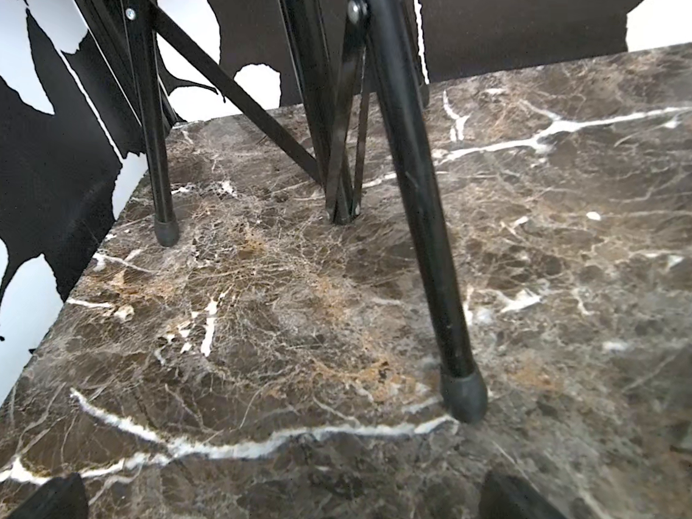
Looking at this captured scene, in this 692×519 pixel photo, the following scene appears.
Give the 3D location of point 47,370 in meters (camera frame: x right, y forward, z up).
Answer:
(-0.199, 0.245, -0.069)

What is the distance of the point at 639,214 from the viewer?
10.11 inches

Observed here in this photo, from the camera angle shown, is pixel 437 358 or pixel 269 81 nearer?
pixel 437 358

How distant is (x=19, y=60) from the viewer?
29.9 centimetres

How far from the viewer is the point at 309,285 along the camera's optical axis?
0.847 feet

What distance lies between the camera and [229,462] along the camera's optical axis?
0.635 feet

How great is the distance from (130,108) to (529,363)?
0.43m

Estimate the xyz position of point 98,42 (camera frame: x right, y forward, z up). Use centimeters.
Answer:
(-24.4, 37.2, 20.0)

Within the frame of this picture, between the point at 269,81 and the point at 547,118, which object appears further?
the point at 269,81

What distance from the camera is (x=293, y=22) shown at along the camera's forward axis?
200 millimetres

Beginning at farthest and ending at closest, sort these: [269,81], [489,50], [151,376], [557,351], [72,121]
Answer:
1. [269,81]
2. [489,50]
3. [72,121]
4. [151,376]
5. [557,351]

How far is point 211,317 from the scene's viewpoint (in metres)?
0.25

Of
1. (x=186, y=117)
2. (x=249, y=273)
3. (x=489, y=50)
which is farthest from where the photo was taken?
(x=186, y=117)

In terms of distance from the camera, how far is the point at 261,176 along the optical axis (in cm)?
34.7

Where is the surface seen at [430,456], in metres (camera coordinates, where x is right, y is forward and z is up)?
(0.035, 0.186, -0.080)

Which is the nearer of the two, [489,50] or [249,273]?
[249,273]

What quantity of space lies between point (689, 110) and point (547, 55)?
125mm

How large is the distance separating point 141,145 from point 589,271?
422 millimetres

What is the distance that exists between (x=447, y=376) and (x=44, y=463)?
217mm

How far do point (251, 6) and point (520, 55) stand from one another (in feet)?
0.82

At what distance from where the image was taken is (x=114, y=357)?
24.4 cm

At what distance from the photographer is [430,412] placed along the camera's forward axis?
19.8cm

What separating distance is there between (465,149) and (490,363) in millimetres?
166
